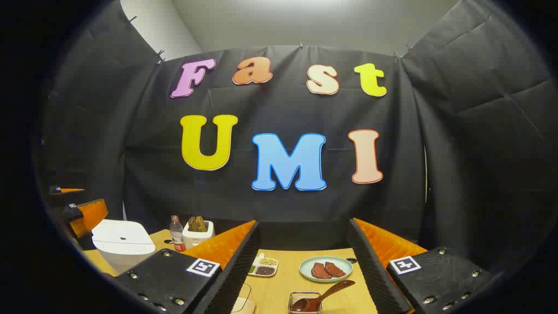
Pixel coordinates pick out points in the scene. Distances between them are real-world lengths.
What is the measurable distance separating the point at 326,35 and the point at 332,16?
1.216 ft

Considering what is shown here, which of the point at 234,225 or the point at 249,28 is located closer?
the point at 234,225

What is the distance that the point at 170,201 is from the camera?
82.0cm

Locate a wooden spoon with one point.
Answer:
[326, 294]

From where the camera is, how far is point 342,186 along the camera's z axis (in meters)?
0.78

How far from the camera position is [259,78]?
36.76 inches

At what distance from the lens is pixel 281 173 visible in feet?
2.69

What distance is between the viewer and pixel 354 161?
2.629 feet

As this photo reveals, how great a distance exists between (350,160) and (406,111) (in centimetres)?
49.5

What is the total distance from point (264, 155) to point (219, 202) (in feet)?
1.14

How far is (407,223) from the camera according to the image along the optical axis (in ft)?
2.15

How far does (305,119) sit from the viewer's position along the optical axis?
869 mm

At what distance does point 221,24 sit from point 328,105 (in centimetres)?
232.8

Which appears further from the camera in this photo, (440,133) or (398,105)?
(398,105)

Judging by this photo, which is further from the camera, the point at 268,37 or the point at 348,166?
the point at 268,37

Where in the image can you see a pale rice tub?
(242, 306)

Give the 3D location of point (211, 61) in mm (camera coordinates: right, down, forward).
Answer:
(-483, -707, 965)

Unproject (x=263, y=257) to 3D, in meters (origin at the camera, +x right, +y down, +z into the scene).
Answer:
(-0.084, 0.487, 0.640)

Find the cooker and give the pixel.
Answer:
[123,243]

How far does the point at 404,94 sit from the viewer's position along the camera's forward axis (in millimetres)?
819
